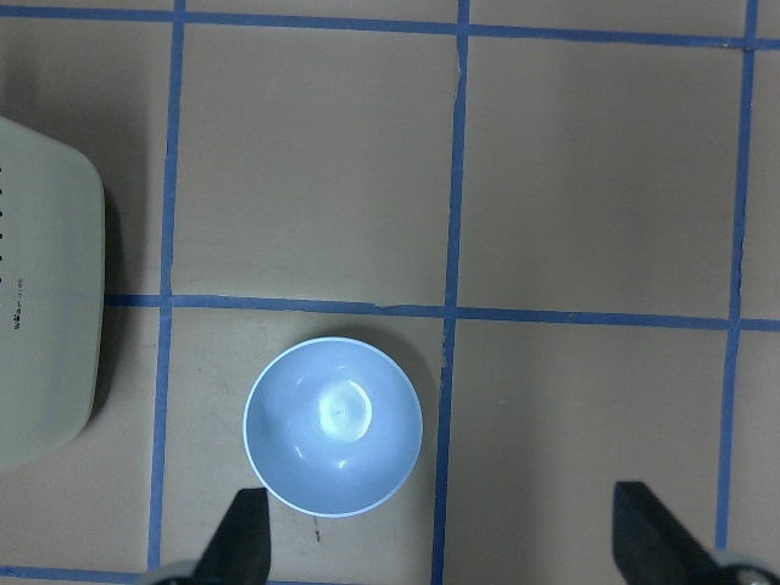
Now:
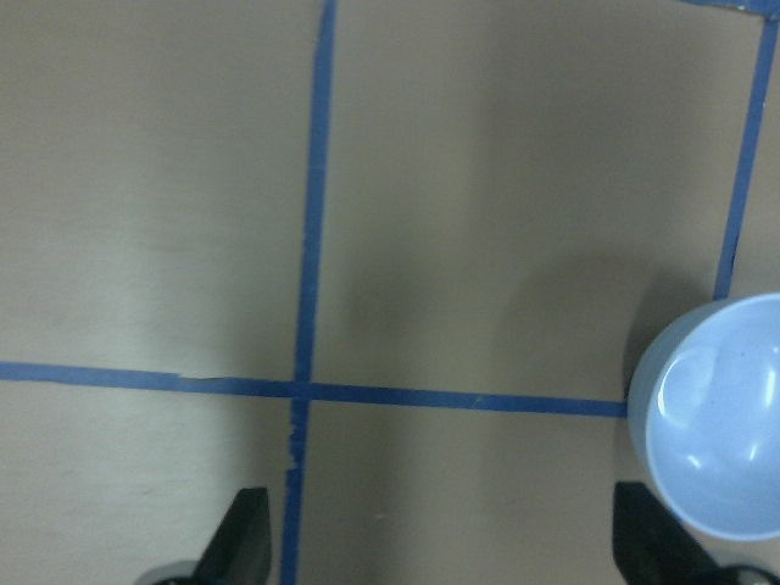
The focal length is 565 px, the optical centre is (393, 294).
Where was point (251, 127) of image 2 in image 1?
[414, 149]
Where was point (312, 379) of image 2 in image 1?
[457, 304]
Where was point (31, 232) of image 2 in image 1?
[290, 219]
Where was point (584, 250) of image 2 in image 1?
[634, 210]
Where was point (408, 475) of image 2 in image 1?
[525, 371]
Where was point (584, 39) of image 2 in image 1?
[618, 77]
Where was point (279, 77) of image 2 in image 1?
[430, 118]
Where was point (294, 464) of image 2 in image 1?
[446, 363]
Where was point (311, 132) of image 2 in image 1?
[449, 149]
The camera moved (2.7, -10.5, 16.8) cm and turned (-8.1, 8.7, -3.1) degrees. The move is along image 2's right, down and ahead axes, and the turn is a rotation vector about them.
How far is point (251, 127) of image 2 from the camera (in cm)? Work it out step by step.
Same point in image 1: (414, 149)
Lens distortion: small
With the camera's turn undone = (414, 149) rotated by (8.1, -8.7, 3.1) degrees = (337, 58)
Shift in x = 337 - 251 = 86 px
Pixels from centre = 337 - 393 = -56 px
Depth = (focal length * move right - pixels from centre * move ahead) / shift = (565 * 2.7 - (-56) * 16.8) / 86 = (1525.5 - (-940.8)) / 86 = 2466.3 / 86 = 28.7 cm
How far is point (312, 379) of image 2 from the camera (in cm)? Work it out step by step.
Same point in image 1: (457, 304)
Lens distortion: small
With the camera's turn undone = (457, 304) rotated by (8.1, -8.7, 3.1) degrees = (373, 225)
Shift in y = 225 - 379 = -154 px
Pixels from centre = 225 - 294 = -69 px
Depth = (focal length * move down - pixels from centre * move ahead) / shift = (565 * (-10.5) - (-69) * 16.8) / (-154) = (-5932.5 - (-1159.2)) / (-154) = -4773.3 / (-154) = 31.0 cm
